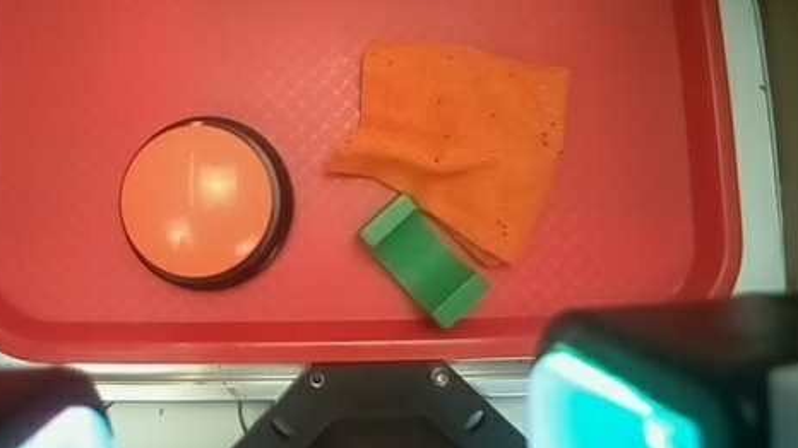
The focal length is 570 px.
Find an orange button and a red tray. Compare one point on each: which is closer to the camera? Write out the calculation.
Orange button: at (201, 202), depth: about 25.2 cm
Red tray: at (52, 36), depth: about 29.2 cm
Compare the depths: 25.2 < 29.2
Closer to the camera: orange button
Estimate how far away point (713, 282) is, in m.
0.278
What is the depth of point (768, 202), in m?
0.293
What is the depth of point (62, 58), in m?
0.291
